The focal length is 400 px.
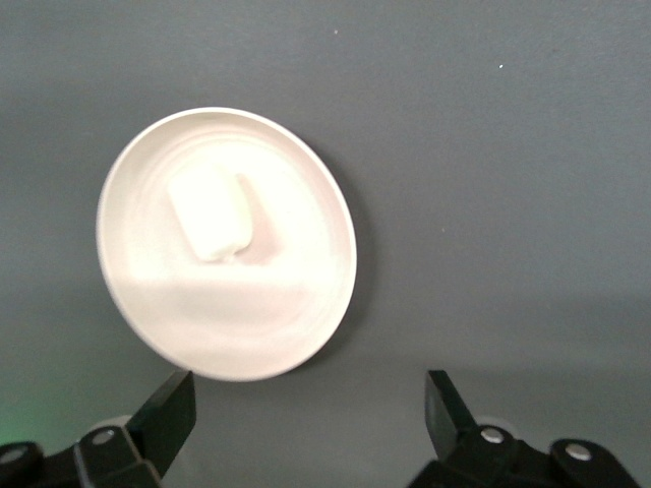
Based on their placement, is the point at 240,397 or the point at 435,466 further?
the point at 240,397

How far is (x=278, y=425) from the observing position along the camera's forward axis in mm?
324

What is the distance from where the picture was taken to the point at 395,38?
0.251 metres

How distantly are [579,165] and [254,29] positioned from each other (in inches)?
9.08

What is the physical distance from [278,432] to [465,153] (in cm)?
26.2

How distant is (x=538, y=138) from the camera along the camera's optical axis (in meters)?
0.247

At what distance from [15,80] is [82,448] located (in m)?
0.332

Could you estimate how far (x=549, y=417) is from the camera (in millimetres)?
279

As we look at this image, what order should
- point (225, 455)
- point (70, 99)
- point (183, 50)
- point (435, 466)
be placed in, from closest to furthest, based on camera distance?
point (435, 466) < point (183, 50) < point (70, 99) < point (225, 455)

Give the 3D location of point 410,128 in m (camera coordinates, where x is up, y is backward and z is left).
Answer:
(0.078, -0.260, -0.055)

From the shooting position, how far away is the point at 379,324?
291mm

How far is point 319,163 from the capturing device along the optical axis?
247mm

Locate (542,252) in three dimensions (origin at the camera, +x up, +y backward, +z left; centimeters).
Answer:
(-0.5, -26.0, -14.2)

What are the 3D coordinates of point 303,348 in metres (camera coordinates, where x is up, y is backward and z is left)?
(-0.073, -0.280, 0.017)

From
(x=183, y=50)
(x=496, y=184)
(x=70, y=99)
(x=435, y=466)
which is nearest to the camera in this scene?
(x=435, y=466)

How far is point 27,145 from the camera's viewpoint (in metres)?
0.318

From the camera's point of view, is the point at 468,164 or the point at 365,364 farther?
the point at 365,364

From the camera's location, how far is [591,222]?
25.0 cm

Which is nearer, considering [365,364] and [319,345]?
[319,345]

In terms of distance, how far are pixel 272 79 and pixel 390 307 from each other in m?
0.181

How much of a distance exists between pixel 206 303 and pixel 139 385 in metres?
0.111

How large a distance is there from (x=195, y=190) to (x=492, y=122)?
196mm

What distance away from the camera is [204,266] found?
0.303 metres
